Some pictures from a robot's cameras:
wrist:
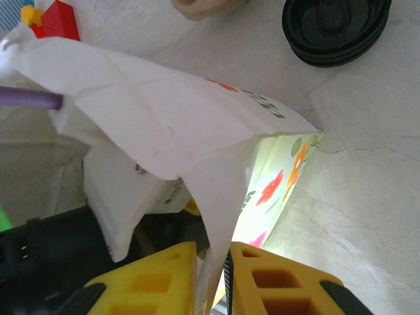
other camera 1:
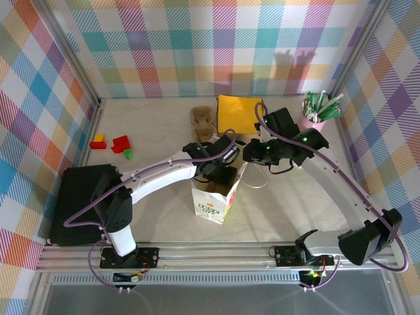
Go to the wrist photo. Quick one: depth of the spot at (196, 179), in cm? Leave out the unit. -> 7.1
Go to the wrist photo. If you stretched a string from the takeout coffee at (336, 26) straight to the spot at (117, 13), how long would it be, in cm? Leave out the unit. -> 36.4
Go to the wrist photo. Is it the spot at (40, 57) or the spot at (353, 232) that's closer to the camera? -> spot at (40, 57)
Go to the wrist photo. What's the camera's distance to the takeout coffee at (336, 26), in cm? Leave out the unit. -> 24.6
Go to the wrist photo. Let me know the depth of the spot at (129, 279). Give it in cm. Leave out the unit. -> 6.6
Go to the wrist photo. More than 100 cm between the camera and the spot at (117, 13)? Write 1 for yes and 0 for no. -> 0
